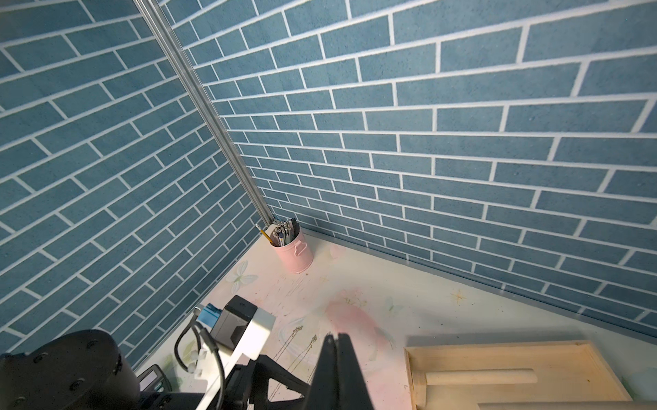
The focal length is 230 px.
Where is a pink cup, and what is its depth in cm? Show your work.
Location: (295, 254)
Edge pixels: (282, 261), (308, 247)
Apparent size = √((308 − 282)² + (261 − 247)²) = 30 px
Physical size ≈ 8.3 cm
Depth = focal length × physical size ÷ apparent size = 230 × 8.3 ÷ 30 = 63.6 cm
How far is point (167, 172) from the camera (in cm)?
62.9
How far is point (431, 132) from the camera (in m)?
0.387
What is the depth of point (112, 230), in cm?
55.6
